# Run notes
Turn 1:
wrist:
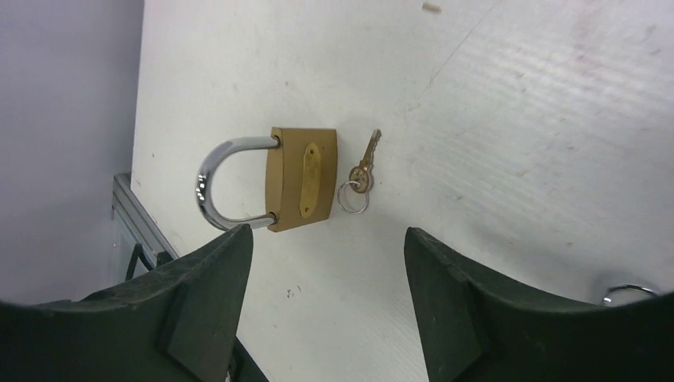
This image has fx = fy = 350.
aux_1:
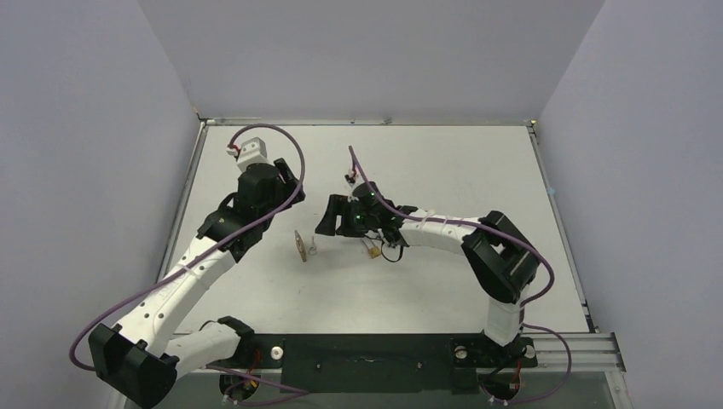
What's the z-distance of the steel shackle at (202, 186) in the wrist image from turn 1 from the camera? Around 0.180m.
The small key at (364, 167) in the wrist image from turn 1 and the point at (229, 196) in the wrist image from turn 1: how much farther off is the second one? Around 0.118m.
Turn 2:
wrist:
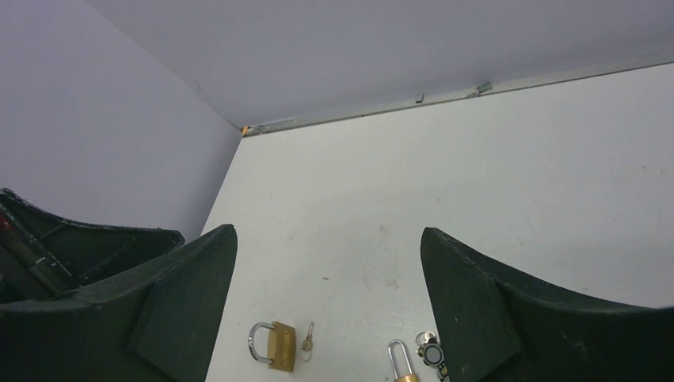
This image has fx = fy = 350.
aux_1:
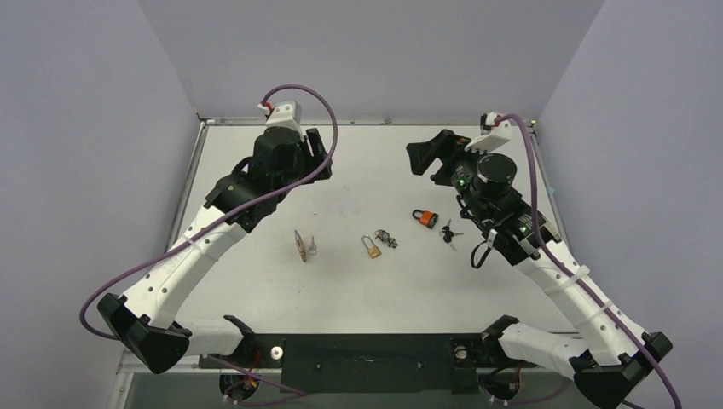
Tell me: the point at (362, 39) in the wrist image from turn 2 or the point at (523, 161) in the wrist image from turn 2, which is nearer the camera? The point at (523, 161) in the wrist image from turn 2.
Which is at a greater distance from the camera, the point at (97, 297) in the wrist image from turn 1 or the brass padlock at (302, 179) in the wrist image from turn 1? The brass padlock at (302, 179) in the wrist image from turn 1.
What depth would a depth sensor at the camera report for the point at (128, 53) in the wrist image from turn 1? Around 0.485m.
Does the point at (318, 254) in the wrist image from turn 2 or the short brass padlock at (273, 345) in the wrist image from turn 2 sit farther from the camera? The point at (318, 254) in the wrist image from turn 2.
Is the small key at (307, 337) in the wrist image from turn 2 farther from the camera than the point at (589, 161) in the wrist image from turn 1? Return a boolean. True
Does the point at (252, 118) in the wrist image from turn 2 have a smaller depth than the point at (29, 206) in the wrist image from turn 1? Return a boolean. False
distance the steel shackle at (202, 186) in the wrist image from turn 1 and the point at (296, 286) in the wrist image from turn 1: Around 0.145m.
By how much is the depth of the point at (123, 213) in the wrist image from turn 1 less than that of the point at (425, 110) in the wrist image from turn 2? 0.103m.
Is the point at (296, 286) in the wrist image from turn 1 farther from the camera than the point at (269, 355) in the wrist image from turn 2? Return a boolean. False
